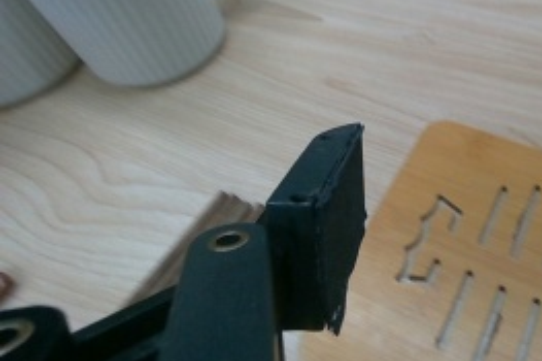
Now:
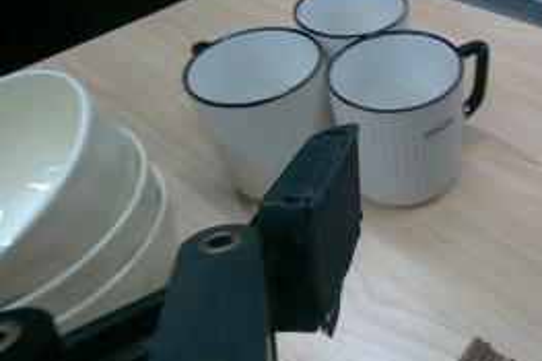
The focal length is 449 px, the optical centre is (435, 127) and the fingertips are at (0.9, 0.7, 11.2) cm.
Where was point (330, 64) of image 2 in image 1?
out of view
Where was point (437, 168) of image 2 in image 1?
[175, 31]
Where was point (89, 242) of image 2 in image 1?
out of view
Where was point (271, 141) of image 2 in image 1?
out of view
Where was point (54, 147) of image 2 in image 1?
out of view
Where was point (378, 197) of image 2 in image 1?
[115, 76]
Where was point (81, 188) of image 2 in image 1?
out of view
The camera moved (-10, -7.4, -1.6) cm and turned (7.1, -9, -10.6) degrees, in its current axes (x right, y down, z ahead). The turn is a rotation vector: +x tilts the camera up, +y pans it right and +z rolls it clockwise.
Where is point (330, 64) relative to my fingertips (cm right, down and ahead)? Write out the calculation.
In image 1: out of view, so can't triangulate
Depth by eye ≈ 28.5 cm
Right of the camera = (x - centre x) · depth / focal length = (330 - 435) · 28.5 / 449 = -6.7 cm
Down from the camera = (y - centre y) · depth / focal length = (64 - 127) · 28.5 / 449 = -4.0 cm
Offset = (right, down, depth) - fingertips = (-6.7, -4.0, 28.5) - (0.9, 0.7, 11.2) = (-7.6, -4.7, 17.3) cm
Would the fingertips close on that exact spot? no
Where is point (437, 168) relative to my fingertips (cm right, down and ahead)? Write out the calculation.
In image 1: (175, 31)
Lens distortion: small
Without the rotation = (175, 31) rotated by (-7.1, 9, 10.6) degrees = (281, 57)
Disparity in x = 281 - 437 = -156 px
Pixels from centre = 281 - 435 = -154 px
Depth = (focal length · move right - pixels from centre · move ahead) / disparity = (449 · (-10) - (-154) · (-1.6)) / (-156) = (-4490 - 246.4) / (-156) = -4736.4 / (-156) = 30.4 cm
Right of the camera = (x - centre x) · depth / focal length = (437 - 435) · 30.4 / 449 = 0.1 cm
Down from the camera = (y - centre y) · depth / focal length = (168 - 127) · 30.4 / 449 = 2.8 cm
Offset = (right, down, depth) - fingertips = (0.1, 2.8, 30.4) - (0.9, 0.7, 11.2) = (-0.8, 2.1, 19.2) cm
Would the fingertips close on that exact spot? no
